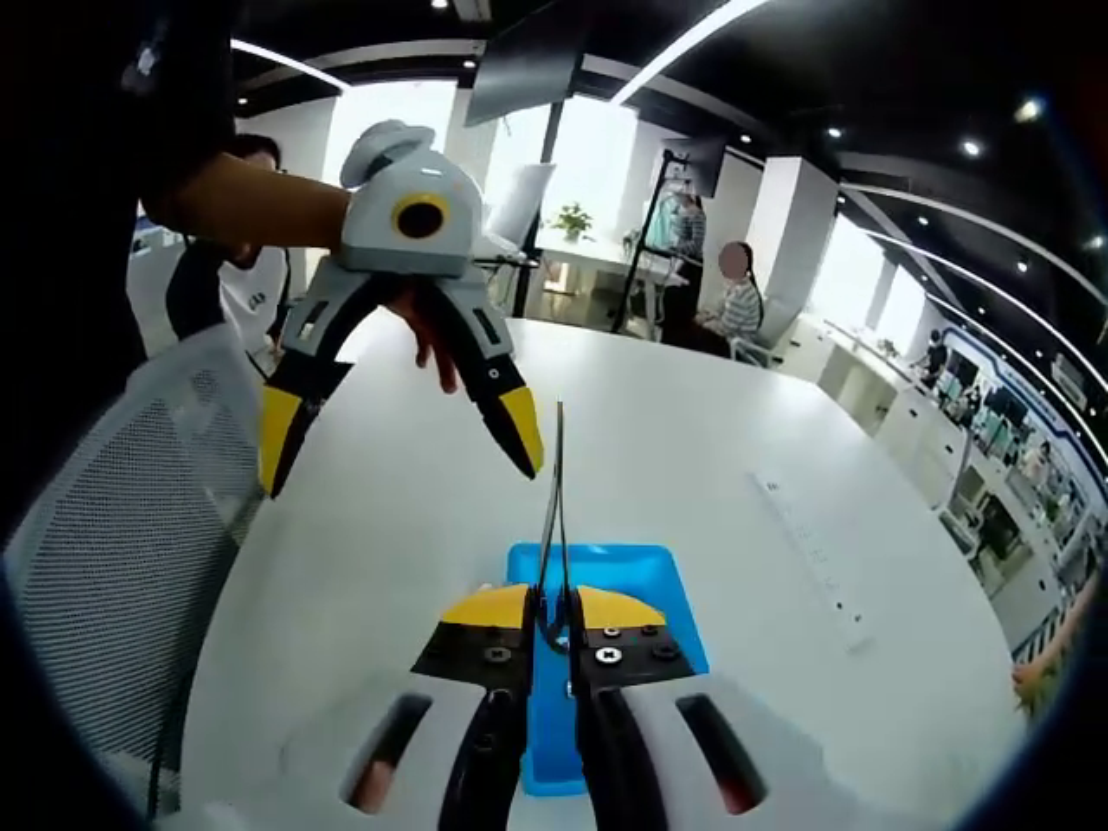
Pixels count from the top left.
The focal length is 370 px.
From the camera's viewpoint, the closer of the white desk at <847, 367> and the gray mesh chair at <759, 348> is the gray mesh chair.
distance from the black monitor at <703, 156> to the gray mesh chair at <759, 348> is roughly 115 centimetres
